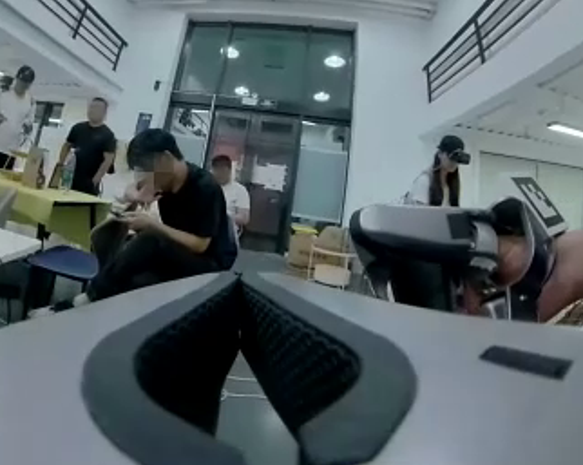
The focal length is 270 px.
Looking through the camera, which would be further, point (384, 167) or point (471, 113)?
point (384, 167)

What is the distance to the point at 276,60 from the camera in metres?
4.426

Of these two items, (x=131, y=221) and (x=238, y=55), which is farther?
(x=238, y=55)

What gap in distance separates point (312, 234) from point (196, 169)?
2936mm

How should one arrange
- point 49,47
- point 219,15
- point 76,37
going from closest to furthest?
point 49,47
point 76,37
point 219,15

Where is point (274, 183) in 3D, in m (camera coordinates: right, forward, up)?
(-0.284, 4.698, 0.827)

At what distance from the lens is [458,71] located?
11.067 ft

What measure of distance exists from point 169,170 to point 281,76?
4245 mm

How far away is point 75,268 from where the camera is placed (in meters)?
1.166

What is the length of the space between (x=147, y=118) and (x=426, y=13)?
568.4 centimetres

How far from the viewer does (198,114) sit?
4.454 m

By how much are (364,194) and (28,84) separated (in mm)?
4771

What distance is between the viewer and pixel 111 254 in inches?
47.84

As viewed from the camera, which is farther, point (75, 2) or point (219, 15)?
point (219, 15)

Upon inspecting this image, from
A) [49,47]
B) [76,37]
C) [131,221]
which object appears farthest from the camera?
[76,37]

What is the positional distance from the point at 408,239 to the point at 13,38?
4.332 m

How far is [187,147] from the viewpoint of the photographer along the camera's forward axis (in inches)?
177.75

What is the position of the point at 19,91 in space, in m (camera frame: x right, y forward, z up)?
(-2.434, 1.469, 1.090)

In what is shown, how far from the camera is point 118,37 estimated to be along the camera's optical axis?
3519 mm

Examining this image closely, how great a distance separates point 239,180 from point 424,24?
4.737m

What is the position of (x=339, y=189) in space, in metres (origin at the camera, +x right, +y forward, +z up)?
(0.841, 4.791, 0.725)

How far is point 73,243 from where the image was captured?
1.733m

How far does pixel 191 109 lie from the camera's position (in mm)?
4424
